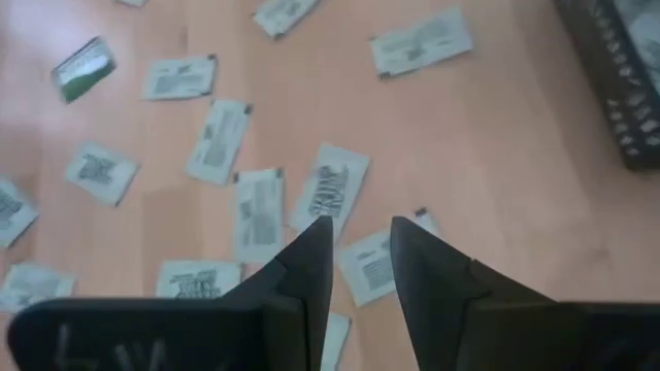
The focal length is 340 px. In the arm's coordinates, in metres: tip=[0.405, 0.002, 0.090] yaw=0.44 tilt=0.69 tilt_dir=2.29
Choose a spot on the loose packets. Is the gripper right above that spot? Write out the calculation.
Loose packets: pixel (332, 191)
Going straight down, the gripper lands at: (382, 264)
Error right in the picture ≈ -0.030 m
Error up in the picture ≈ 0.046 m
Picture right, in the arm's axes = (cos(yaw), sin(yaw)) = (cos(0.44), sin(0.44)) = (0.905, 0.426)
Picture up, in the arm's axes = (-sin(yaw), cos(yaw)) = (-0.426, 0.905)
Move = error right * picture right + error up * picture up = -0.030 * (0.905, 0.426) + 0.046 * (-0.426, 0.905) = (-0.047, 0.029) m
Target = tip + move = (0.405, 0.002) + (-0.047, 0.029) = (0.358, 0.031) m
Distance to move = sqrt((-0.047)^2 + 0.029^2) = 0.055 m
Lined up (within 0.02 m)? 0.055 >= 0.02, so no
